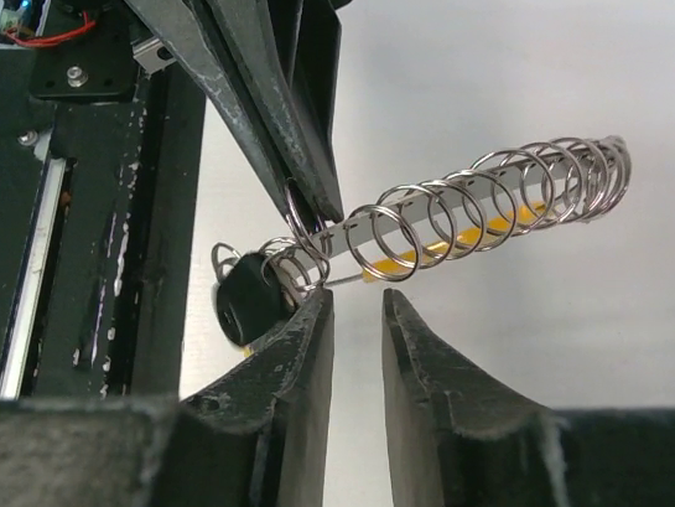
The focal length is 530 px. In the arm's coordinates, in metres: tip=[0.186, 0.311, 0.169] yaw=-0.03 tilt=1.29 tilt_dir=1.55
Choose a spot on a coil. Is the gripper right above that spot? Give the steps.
Coil: at (534, 187)
Where the gripper would land: (362, 381)
Offset right in the picture ~ 0.047 m
Offset up in the picture ~ 0.022 m
Picture right, in the arm's axes = (cos(yaw), sin(yaw)) = (cos(-0.03), sin(-0.03)) = (1.000, -0.030)
Picture up, in the arm's axes = (-sin(yaw), cos(yaw)) = (0.030, 1.000)
Move = offset right * picture right + offset up * picture up = 0.047 * (1.000, -0.030) + 0.022 * (0.030, 1.000) = (0.048, 0.021) m
Target = tip + move = (0.186, 0.311) + (0.048, 0.021) = (0.234, 0.332) m
Length of the move = sqrt(0.048**2 + 0.021**2) = 0.052 m
Lined up (within 0.02 m)? 0.052 >= 0.02, so no
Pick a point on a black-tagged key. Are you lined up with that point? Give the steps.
Black-tagged key: at (254, 306)
Where the gripper would land: (362, 381)
Offset right in the picture ~ -0.027 m
Offset up in the picture ~ -0.004 m
Picture right, in the arm's axes = (cos(yaw), sin(yaw)) = (cos(-0.03), sin(-0.03)) = (1.000, -0.030)
Picture up, in the arm's axes = (-sin(yaw), cos(yaw)) = (0.030, 1.000)
Move = offset right * picture right + offset up * picture up = -0.027 * (1.000, -0.030) + (-0.004) * (0.030, 1.000) = (-0.027, -0.003) m
Target = tip + move = (0.186, 0.311) + (-0.027, -0.003) = (0.159, 0.308) m
Length of the move = sqrt((-0.027)**2 + (-0.003)**2) = 0.027 m
Lined up (within 0.02 m)? 0.027 >= 0.02, so no
